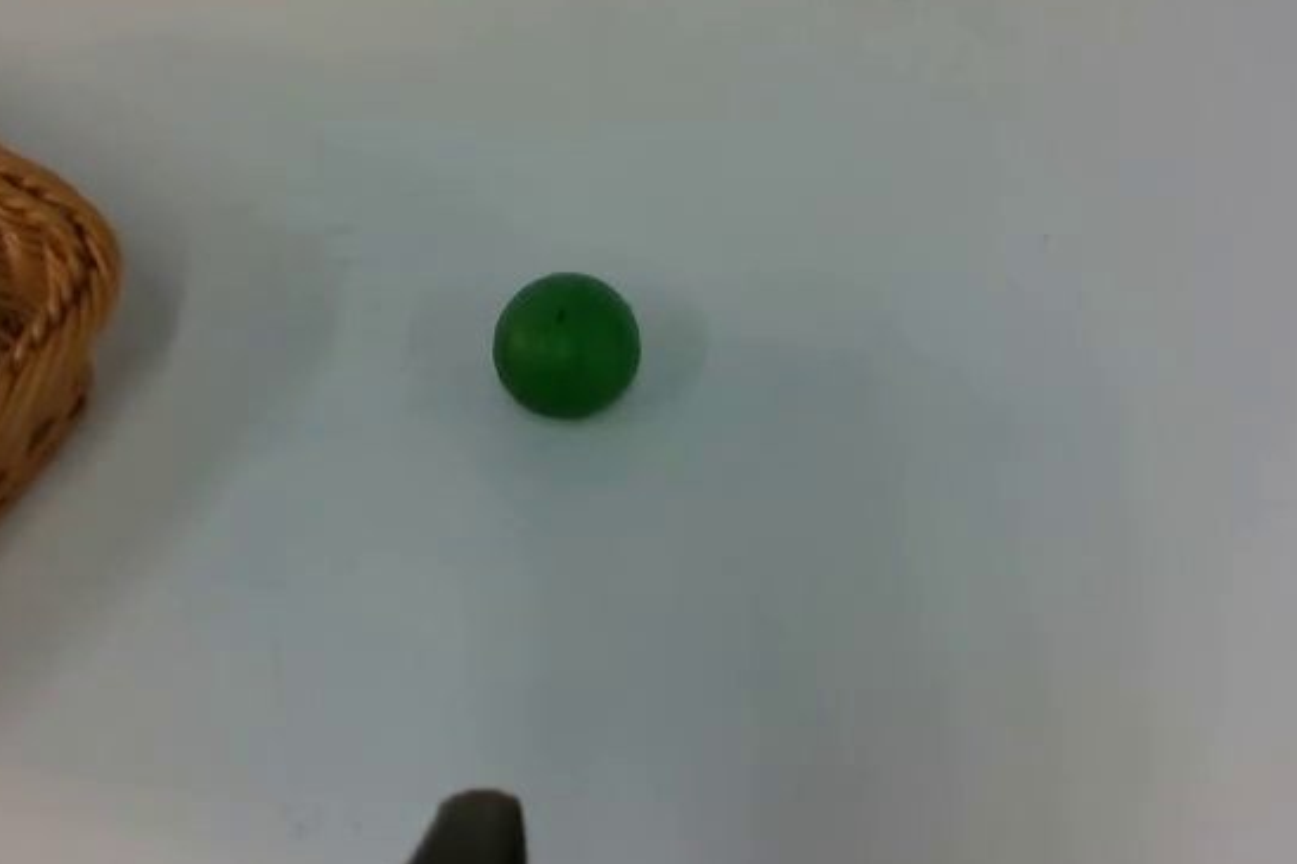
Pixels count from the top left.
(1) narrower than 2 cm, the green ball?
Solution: no
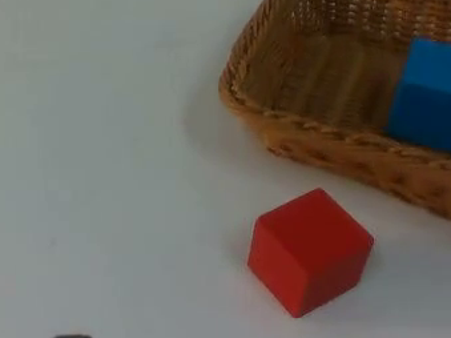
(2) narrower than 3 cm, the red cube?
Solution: no
